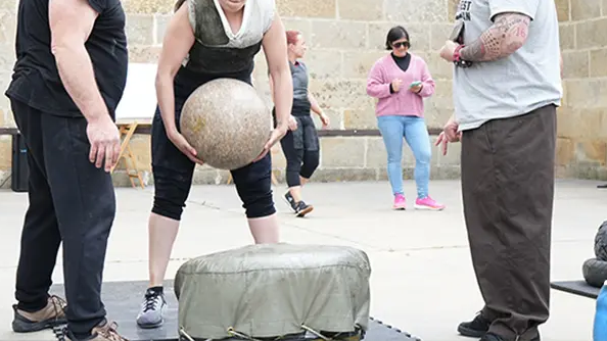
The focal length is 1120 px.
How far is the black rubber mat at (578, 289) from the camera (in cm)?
541.8
